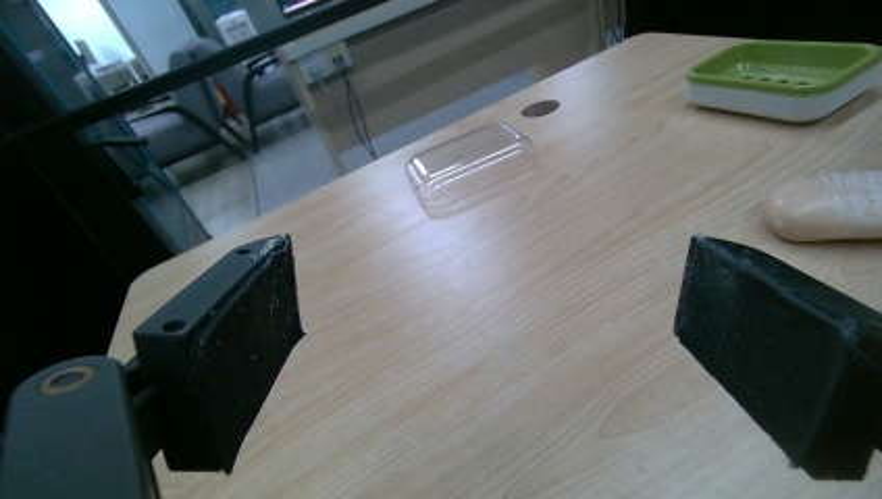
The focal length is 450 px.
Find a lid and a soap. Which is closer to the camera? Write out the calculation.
Lid: at (471, 165), depth ≈ 48.3 cm
Soap: at (826, 206), depth ≈ 27.9 cm
Comparison: 27.9 < 48.3
Closer to the camera: soap
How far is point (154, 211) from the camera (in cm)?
121.5
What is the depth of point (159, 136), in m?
2.339
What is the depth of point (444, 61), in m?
1.391
